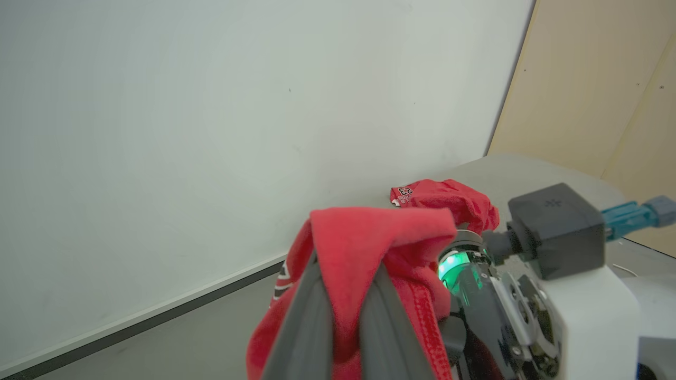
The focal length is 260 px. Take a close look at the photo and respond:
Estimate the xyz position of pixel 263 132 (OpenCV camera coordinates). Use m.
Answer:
(-0.195, -0.184, 0.677)

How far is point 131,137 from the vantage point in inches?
19.83

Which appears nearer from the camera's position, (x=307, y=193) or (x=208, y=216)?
(x=208, y=216)

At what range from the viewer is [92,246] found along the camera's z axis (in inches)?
20.89

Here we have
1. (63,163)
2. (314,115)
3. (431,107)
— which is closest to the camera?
(63,163)

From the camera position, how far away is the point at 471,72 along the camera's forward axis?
1176mm

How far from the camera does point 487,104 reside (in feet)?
4.61

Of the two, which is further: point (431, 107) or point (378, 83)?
point (431, 107)

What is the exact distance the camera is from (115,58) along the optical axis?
1.455 ft

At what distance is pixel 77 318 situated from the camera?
1.836 feet

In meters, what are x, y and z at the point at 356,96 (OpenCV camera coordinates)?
(0.058, -0.338, 0.817)

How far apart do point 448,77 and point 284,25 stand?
30.31 inches

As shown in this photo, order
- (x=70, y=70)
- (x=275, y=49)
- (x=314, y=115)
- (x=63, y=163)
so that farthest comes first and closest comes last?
1. (x=314, y=115)
2. (x=275, y=49)
3. (x=63, y=163)
4. (x=70, y=70)

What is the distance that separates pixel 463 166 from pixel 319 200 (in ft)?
1.71

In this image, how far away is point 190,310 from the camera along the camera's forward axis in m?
0.74

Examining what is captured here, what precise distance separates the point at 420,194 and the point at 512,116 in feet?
4.25

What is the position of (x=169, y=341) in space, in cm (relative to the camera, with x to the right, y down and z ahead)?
(-44.3, 36.7, 65.8)

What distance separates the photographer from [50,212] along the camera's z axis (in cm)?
46.3

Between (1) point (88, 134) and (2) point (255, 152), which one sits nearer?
(1) point (88, 134)

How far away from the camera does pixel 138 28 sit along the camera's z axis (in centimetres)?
44.6

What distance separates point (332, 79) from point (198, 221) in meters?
0.54

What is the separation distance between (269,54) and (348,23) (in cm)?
25.7

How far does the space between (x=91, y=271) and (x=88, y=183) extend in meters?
0.21
